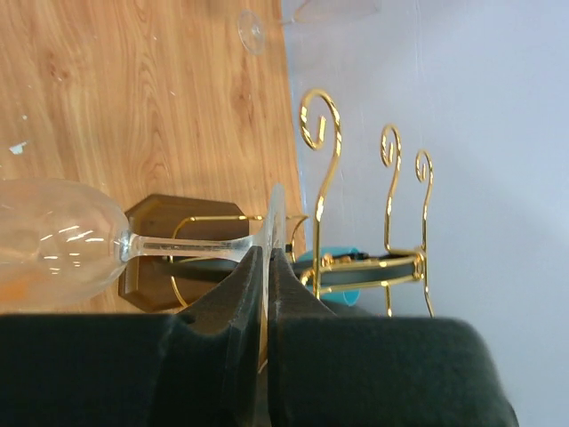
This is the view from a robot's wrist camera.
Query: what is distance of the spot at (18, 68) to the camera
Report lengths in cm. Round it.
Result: The spot at (18, 68) sits about 30 cm away.
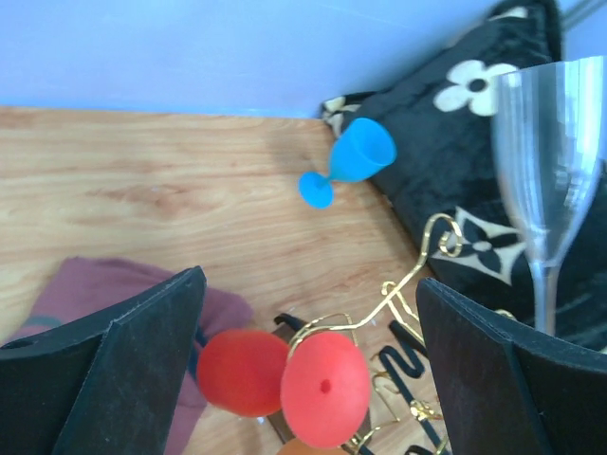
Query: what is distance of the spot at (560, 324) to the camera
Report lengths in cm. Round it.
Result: The spot at (560, 324) sits about 59 cm away.
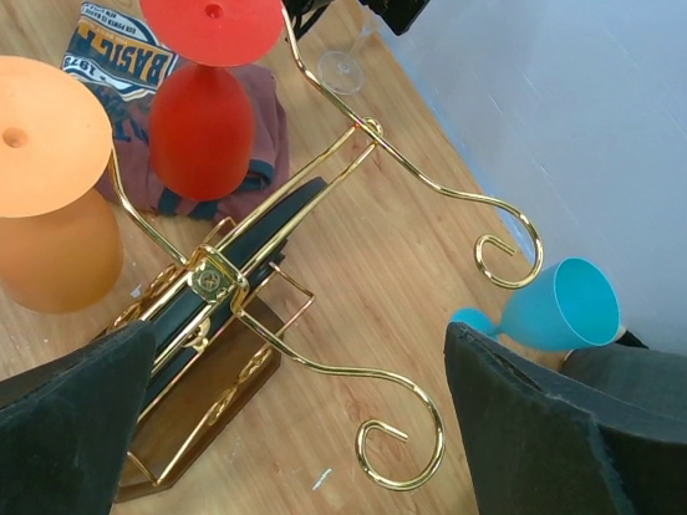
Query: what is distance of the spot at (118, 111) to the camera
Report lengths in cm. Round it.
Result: The spot at (118, 111) sits about 48 cm away.
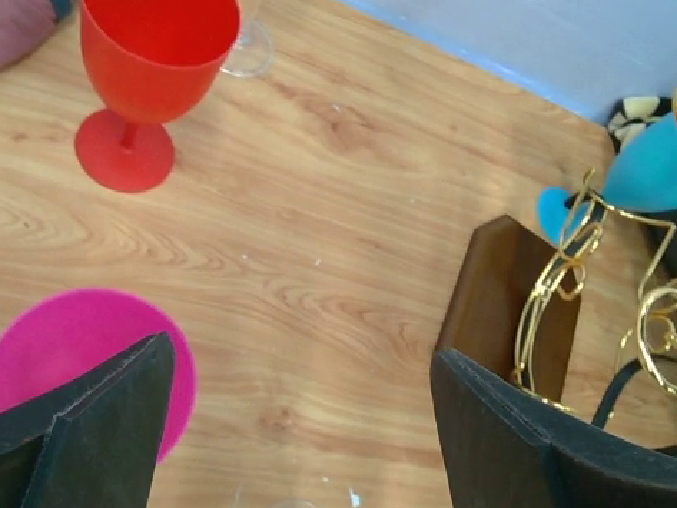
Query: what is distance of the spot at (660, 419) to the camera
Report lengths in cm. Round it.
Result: The spot at (660, 419) sits about 60 cm away.
